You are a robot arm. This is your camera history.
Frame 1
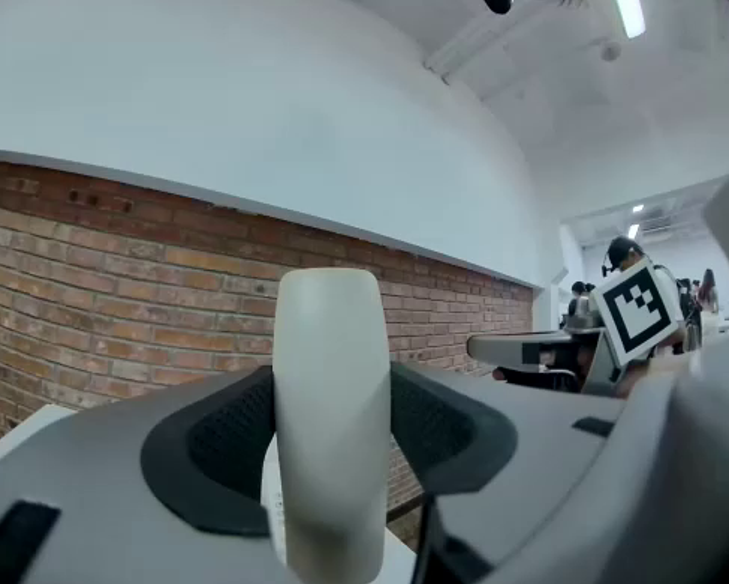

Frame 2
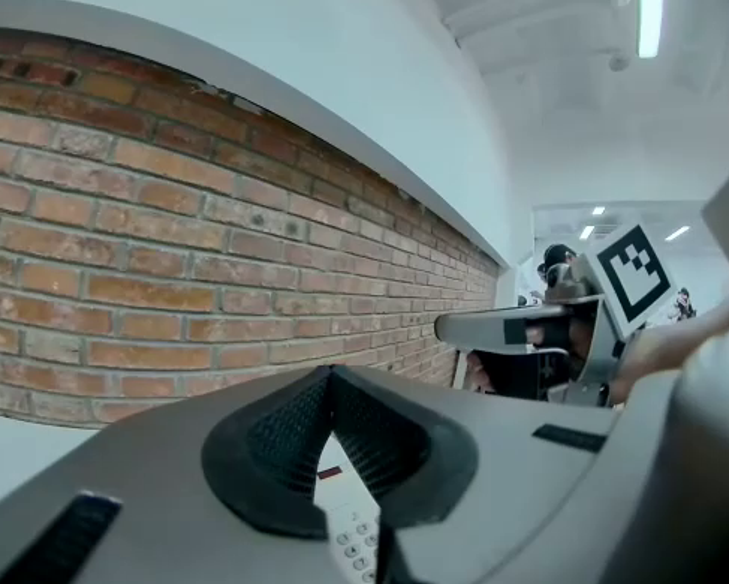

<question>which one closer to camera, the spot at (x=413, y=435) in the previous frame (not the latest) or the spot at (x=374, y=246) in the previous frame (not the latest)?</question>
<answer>the spot at (x=413, y=435) in the previous frame (not the latest)</answer>
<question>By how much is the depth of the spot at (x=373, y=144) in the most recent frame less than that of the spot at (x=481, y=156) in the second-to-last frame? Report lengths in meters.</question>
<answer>0.868 m</answer>
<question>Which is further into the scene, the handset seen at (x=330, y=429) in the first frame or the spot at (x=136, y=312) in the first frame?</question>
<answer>the spot at (x=136, y=312) in the first frame</answer>
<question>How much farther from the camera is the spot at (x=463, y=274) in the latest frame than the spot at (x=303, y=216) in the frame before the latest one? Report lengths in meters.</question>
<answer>0.789 m</answer>
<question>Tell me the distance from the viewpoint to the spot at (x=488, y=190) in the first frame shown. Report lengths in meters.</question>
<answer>1.322 m</answer>
